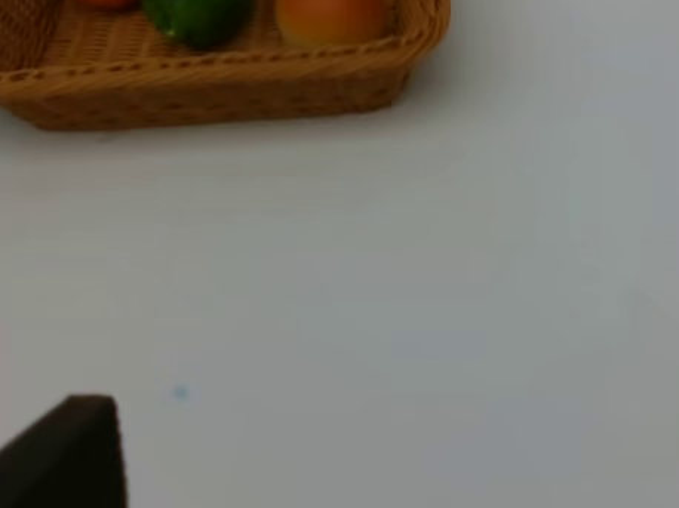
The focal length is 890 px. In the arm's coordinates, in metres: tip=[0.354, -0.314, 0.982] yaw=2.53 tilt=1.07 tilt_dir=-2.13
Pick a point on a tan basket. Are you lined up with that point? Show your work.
Tan basket: pixel (73, 67)
Spot straight below the gripper: below the picture
Error right in the picture ≈ -0.196 m
Error up in the picture ≈ 0.313 m
Picture right, in the arm's axes = (cos(yaw), sin(yaw)) = (cos(2.53), sin(2.53)) = (-0.819, 0.574)
Picture up, in the arm's axes = (-sin(yaw), cos(yaw)) = (-0.574, -0.819)
Move = error right * picture right + error up * picture up = -0.196 * (-0.819, 0.574) + 0.313 * (-0.574, -0.819) = (-0.019, -0.369) m
New position = tip + move = (0.354, -0.314) + (-0.019, -0.369) = (0.335, -0.683) m
Length of the move = sqrt((-0.019)^2 + (-0.369)^2) = 0.369 m
Lined up (within 0.02 m)? 0.369 >= 0.02, so no
